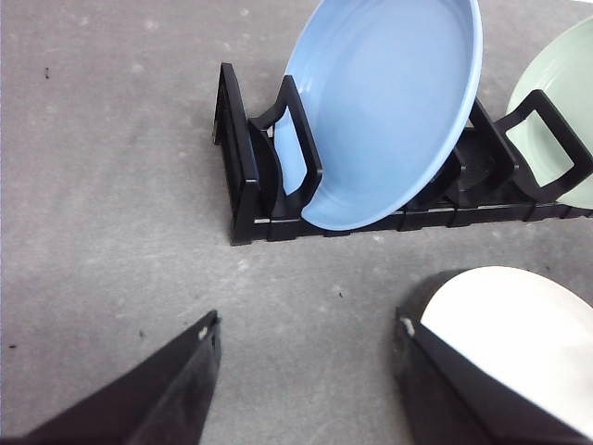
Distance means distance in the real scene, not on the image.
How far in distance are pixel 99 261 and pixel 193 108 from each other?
0.585 ft

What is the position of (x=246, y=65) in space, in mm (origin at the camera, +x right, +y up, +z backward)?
(-68, 173, -465)

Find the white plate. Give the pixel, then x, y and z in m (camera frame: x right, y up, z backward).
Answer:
(520,325), at (0.179, -0.088, -0.358)

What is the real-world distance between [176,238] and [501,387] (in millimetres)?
279

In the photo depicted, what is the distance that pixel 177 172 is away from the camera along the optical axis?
1.182 feet

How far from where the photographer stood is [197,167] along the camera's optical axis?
369 millimetres

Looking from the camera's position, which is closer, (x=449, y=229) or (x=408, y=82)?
(x=408, y=82)

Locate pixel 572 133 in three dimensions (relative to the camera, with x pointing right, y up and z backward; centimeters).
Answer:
(25.1, 8.4, -40.3)

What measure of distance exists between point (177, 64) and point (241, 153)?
0.21m

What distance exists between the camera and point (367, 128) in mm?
328

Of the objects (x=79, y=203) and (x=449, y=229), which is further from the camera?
(x=449, y=229)

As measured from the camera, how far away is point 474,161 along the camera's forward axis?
425 millimetres

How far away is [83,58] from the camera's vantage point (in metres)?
0.41

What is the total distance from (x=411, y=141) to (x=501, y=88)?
1.188 ft

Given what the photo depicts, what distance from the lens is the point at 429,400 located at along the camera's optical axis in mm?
94

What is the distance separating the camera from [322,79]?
0.37 metres

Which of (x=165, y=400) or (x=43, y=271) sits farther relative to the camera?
(x=43, y=271)

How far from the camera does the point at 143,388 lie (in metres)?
0.08
